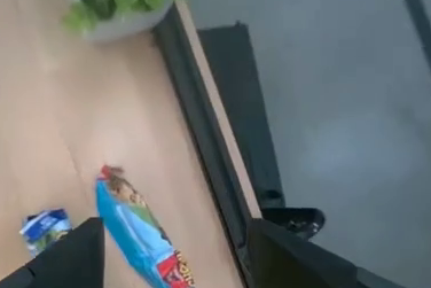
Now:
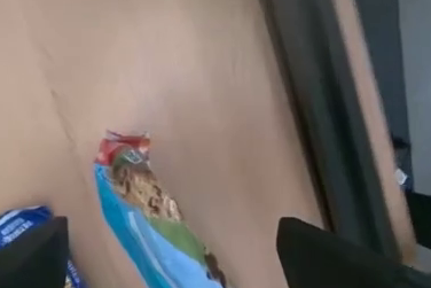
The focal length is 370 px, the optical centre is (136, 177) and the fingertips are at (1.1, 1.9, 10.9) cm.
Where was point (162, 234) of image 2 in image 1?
[138, 215]
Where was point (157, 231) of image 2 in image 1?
[135, 214]
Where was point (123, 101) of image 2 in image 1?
[108, 148]
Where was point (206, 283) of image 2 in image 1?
[162, 242]
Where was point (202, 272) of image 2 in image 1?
[159, 235]
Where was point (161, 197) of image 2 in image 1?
[135, 195]
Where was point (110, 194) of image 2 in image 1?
[106, 196]
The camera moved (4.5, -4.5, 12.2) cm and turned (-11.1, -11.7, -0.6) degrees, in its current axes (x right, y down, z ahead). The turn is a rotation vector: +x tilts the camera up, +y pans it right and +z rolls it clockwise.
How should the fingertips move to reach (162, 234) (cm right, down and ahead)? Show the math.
In image 1: (138, 215)
Lens distortion: small
Corrected for the turn = (138, 215) rotated by (11.1, 11.7, 0.6) degrees = (215, 143)
Shift in y = 143 - 234 = -91 px
Pixels from centre = 143 - 177 = -34 px
Depth = (focal length × move down - pixels from centre × move ahead) / shift = (370 × (-4.5) - (-34) × 12.2) / (-91) = (-1665 - (-414.8)) / (-91) = -1250.2 / (-91) = 13.7 cm
Right of the camera = (x - centre x) × depth / focal length = (162 - 136) × 13.7 / 370 = 1.0 cm
Down from the camera = (y - centre y) × depth / focal length = (234 - 177) × 13.7 / 370 = 2.1 cm
Offset = (right, down, depth) - fingertips = (1.0, 2.1, 13.7) - (1.1, 1.9, 10.9) = (-0.1, 0.2, 2.8) cm
Between the fingers? no
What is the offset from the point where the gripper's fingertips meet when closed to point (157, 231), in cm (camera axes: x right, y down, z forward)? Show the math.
In image 1: (135, 214)
Lens distortion: small
Corrected for the turn = (135, 214) rotated by (11.1, 11.7, 0.6) degrees = (212, 142)
Shift in y = 142 - 231 = -89 px
Pixels from centre = 142 - 177 = -35 px
Depth = (focal length × move down - pixels from centre × move ahead) / shift = (370 × (-4.5) - (-35) × 12.2) / (-89) = (-1665 - (-427)) / (-89) = -1238 / (-89) = 13.9 cm
Right of the camera = (x - centre x) × depth / focal length = (157 - 136) × 13.9 / 370 = 0.8 cm
Down from the camera = (y - centre y) × depth / focal length = (231 - 177) × 13.9 / 370 = 2.0 cm
Offset = (right, down, depth) - fingertips = (0.8, 2.0, 13.9) - (1.1, 1.9, 10.9) = (-0.3, 0.1, 3.0) cm
Between the fingers? no
